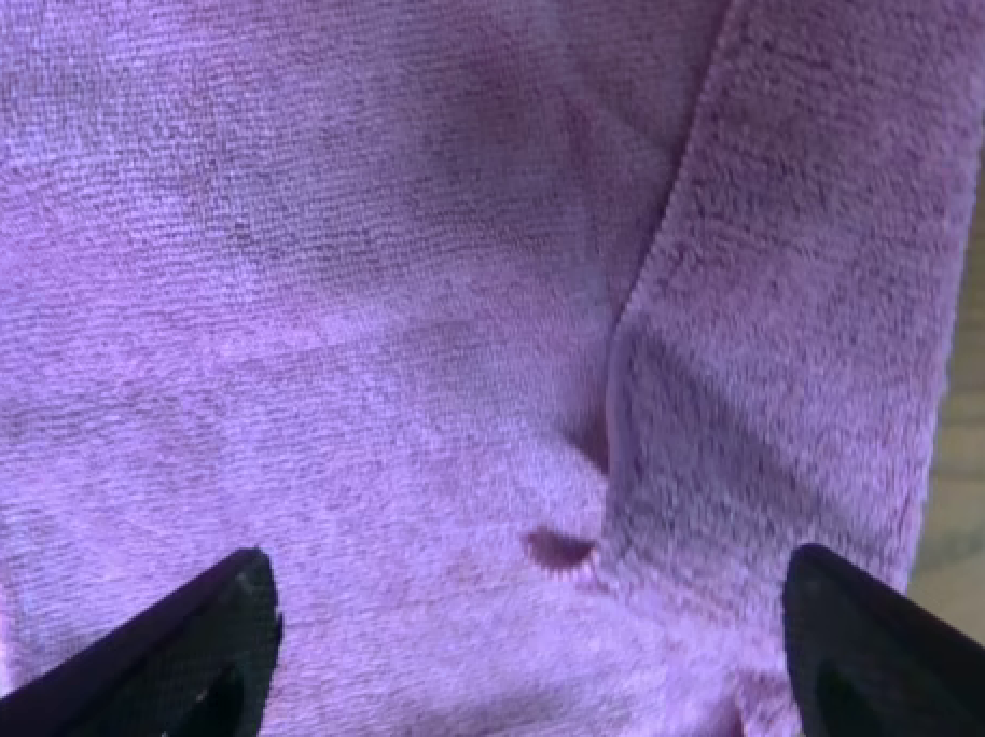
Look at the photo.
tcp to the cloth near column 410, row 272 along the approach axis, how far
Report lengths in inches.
3 inches.
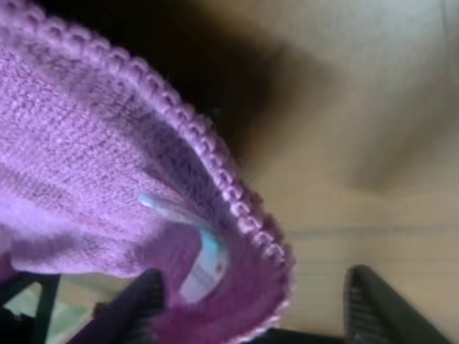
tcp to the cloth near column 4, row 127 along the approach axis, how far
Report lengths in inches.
1 inch.
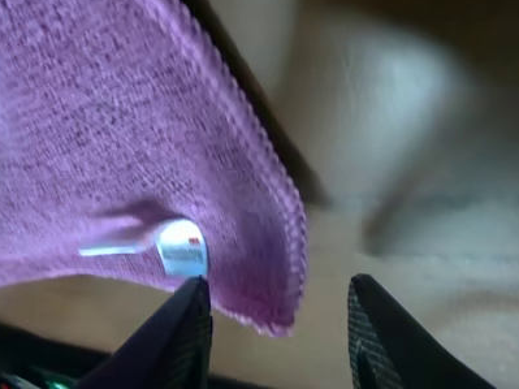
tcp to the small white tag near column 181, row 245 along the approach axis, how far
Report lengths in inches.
1 inch.
